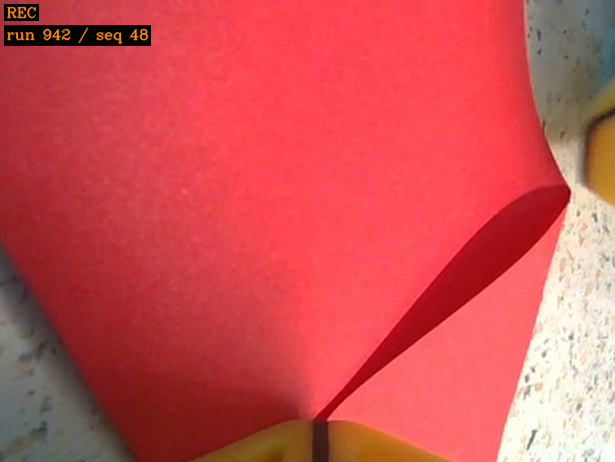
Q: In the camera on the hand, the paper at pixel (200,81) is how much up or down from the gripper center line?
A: 2.2 in up
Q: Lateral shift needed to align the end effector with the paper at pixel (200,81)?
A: 0.6 in left
